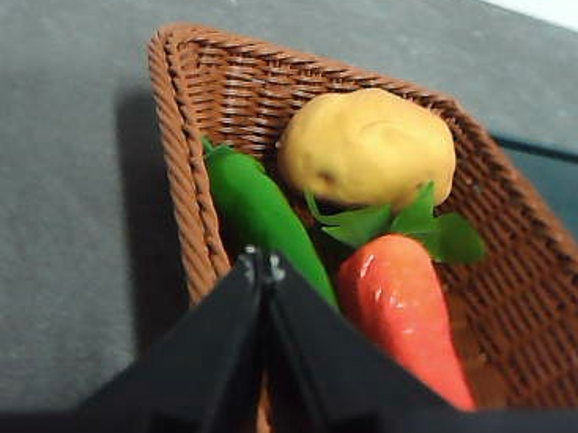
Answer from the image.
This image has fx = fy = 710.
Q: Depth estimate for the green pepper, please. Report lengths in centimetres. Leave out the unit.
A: 30.0
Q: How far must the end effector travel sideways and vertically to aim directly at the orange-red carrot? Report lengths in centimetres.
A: 4.8 right and 8.3 down
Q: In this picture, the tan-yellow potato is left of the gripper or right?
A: right
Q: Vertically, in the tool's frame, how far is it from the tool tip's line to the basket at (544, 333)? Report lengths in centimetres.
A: 12.1 down
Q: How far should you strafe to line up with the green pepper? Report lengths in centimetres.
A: 0.6 left
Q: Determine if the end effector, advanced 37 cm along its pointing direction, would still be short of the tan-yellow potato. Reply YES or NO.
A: NO
